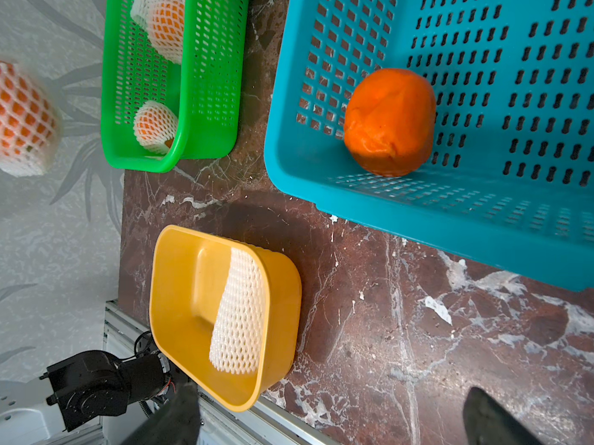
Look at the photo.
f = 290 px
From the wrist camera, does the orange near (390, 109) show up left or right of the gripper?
right
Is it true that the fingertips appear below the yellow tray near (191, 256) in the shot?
yes
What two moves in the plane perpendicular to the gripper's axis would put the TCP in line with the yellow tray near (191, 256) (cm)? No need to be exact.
left: 21 centimeters and down: 13 centimeters
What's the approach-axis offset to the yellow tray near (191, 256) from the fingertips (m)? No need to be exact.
0.31 meters
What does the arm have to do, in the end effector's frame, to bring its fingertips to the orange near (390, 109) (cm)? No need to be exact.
right: 4 centimeters, up: 7 centimeters and forward: 15 centimeters
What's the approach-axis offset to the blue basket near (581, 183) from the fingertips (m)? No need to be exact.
0.12 meters
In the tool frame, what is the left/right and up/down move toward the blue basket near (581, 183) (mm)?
right: 166 millimeters and up: 31 millimeters
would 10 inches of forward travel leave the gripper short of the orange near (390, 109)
no
